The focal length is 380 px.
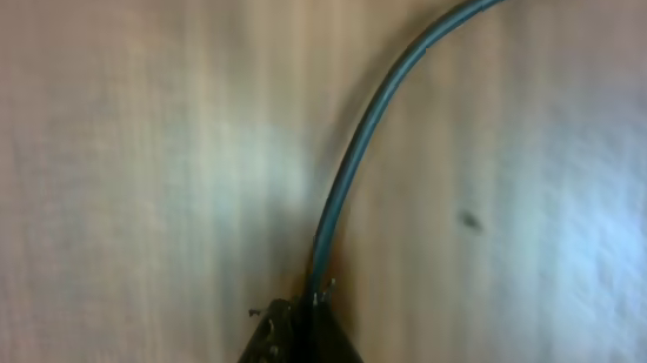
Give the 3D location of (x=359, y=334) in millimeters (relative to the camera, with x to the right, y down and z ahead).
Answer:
(10, 41, 103)

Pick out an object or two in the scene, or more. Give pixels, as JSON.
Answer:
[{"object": "cable", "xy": [361, 139]}]

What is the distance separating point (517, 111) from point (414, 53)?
0.090ft

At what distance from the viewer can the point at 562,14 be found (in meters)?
0.09

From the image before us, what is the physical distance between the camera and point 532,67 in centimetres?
8.9

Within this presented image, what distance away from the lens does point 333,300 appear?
4.01 inches

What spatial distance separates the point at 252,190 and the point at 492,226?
61mm

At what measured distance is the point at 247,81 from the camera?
9.6cm

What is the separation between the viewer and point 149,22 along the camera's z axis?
0.10 metres

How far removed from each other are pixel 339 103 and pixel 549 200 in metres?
0.06

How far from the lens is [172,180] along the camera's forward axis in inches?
4.01

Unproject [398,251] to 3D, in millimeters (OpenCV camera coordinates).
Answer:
(19, 18, 98)

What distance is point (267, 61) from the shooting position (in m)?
0.10

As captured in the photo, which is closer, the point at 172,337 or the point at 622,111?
the point at 622,111

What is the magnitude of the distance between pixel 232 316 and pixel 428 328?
53 mm

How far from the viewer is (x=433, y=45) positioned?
9.0 cm
